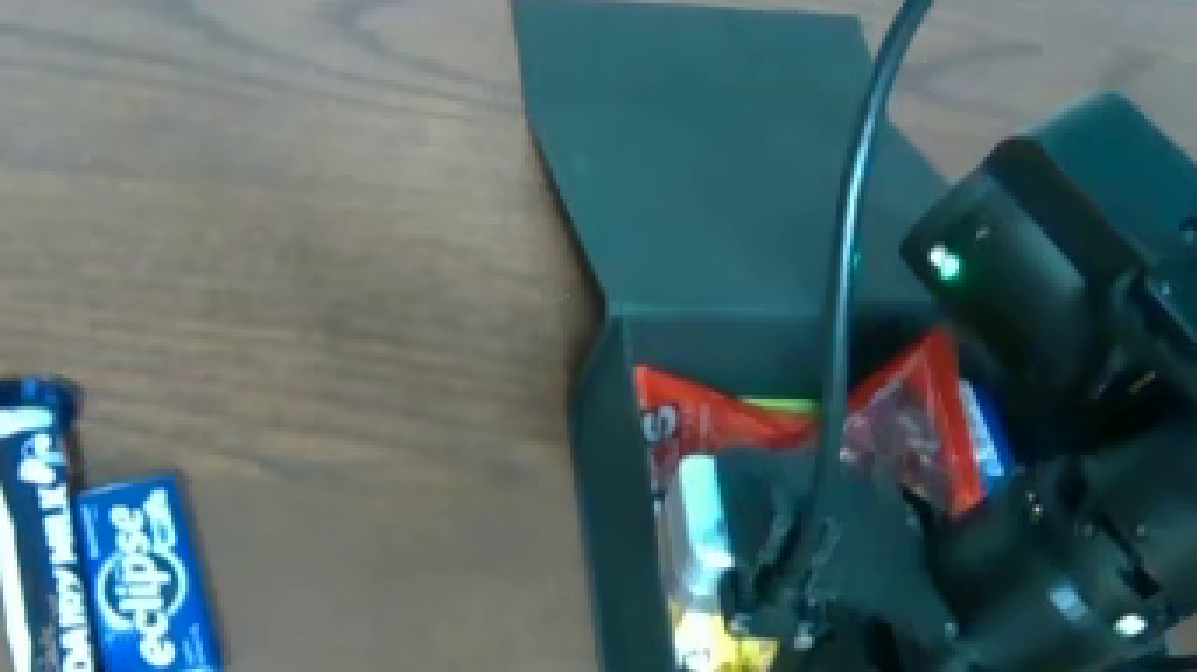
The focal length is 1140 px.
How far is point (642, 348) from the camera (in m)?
0.439
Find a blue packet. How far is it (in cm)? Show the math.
Pixel: (145, 600)
Edge pixels: (91, 604), (201, 579)
Size in the image = √((201 − 91)² + (604 − 579)²) = 113 px
Real size ≈ 3.8 cm
Distance = focal length × real size ÷ size in the image = 1140 × 3.8 ÷ 113 = 38.3 cm
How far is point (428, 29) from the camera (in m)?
0.578
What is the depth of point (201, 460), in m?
0.458
